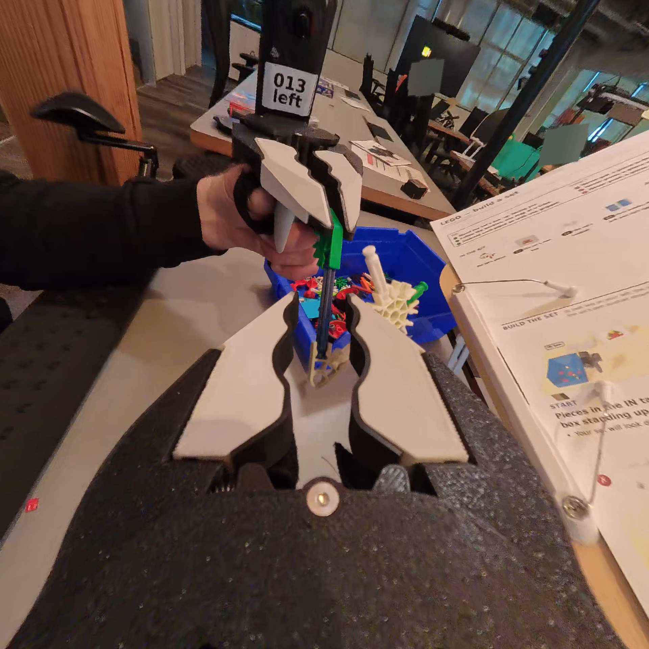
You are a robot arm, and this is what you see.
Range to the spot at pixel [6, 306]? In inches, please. I'd estimate 13.6 in.
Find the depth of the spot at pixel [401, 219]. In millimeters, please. Roughly 838 mm from the viewpoint.
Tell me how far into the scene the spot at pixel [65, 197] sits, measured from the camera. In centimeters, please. Roughly 28.1 cm.
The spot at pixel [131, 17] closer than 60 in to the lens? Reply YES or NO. NO
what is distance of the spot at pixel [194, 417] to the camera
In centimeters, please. The depth is 7.1 cm.
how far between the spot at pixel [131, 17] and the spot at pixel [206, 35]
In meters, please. Straight line: 2.343 m.
